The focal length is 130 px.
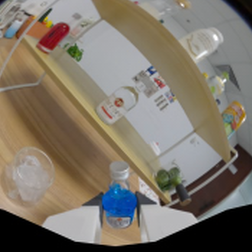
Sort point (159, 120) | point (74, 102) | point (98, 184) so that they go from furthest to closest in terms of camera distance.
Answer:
1. point (159, 120)
2. point (98, 184)
3. point (74, 102)

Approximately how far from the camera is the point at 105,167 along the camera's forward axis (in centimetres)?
41.2

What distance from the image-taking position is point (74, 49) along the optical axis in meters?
1.11

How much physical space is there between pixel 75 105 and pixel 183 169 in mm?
2745

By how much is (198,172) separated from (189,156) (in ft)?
1.94

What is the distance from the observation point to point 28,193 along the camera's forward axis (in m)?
0.11

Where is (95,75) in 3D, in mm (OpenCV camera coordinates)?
(-470, -819, 1874)

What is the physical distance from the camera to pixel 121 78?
74.18 inches

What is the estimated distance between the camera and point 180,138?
217.2 centimetres

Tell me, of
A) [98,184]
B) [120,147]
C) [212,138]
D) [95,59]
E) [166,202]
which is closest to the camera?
[120,147]

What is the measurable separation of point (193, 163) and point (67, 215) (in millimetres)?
2821

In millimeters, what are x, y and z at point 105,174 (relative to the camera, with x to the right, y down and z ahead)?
(-64, 160, 386)

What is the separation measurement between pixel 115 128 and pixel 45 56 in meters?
0.19

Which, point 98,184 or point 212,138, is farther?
point 98,184

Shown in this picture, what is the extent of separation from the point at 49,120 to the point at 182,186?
36.8cm

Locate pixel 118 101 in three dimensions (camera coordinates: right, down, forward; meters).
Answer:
(-0.010, -0.036, 0.183)

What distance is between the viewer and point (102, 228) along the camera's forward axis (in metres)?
0.22

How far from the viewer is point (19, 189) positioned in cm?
9.9

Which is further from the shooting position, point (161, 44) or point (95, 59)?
point (95, 59)

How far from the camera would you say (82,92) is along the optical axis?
0.20 m

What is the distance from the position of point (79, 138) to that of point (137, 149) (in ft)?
0.71

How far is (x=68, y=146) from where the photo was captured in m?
0.32
